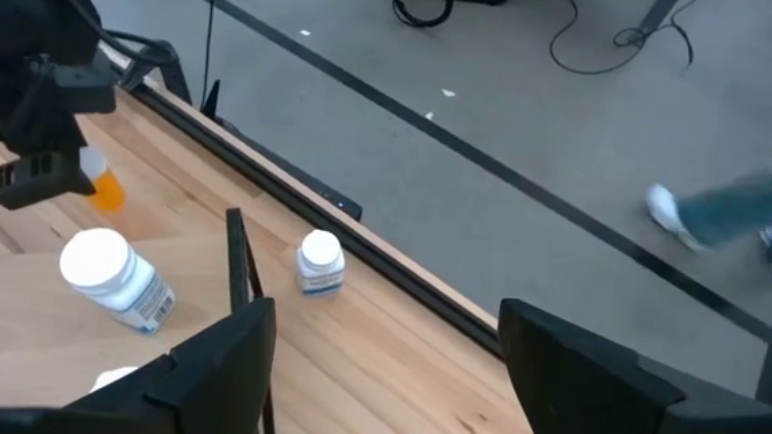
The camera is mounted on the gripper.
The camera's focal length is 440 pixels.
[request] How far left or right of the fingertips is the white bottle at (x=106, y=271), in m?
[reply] left: 0.156 meters
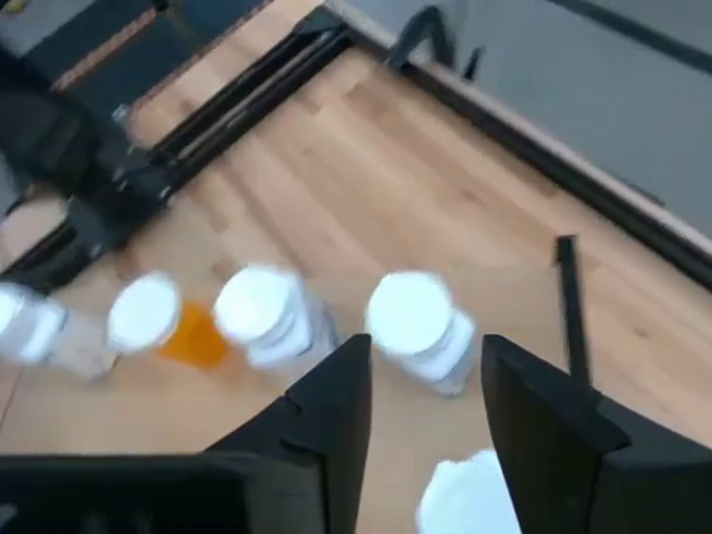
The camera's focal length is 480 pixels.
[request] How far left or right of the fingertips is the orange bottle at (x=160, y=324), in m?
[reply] left: 0.138 meters
